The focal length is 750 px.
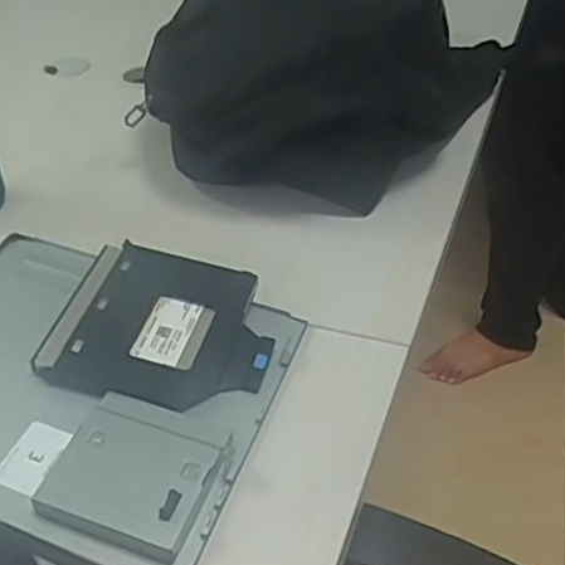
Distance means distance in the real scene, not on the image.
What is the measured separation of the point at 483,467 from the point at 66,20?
103.9cm

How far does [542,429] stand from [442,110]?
879mm

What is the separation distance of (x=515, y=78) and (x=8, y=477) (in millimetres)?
926

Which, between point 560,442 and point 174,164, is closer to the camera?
point 174,164

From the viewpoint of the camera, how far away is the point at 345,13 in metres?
0.688

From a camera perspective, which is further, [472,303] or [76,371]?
[472,303]

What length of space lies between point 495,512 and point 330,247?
0.846 metres

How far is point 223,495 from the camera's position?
46.3cm

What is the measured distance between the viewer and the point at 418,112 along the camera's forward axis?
72.4cm

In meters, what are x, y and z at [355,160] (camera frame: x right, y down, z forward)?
(0.064, -0.108, 0.672)

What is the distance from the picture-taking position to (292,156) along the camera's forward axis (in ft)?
2.182

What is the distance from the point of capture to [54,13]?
0.998m

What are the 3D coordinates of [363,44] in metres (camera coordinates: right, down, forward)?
(0.072, -0.213, 0.681)

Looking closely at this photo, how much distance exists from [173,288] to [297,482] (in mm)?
182

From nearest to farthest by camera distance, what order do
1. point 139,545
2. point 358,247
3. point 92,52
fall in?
point 139,545 → point 358,247 → point 92,52

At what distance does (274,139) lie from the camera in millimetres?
651

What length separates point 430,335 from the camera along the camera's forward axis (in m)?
1.748

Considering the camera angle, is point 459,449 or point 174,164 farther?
point 459,449

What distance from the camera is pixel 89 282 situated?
579 millimetres

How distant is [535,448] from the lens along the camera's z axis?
1428 mm

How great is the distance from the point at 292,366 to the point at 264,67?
0.269 meters

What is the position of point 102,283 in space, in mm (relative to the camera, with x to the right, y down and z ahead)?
(-139, 1, 574)

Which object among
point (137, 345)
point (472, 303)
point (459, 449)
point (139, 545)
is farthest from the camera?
point (472, 303)
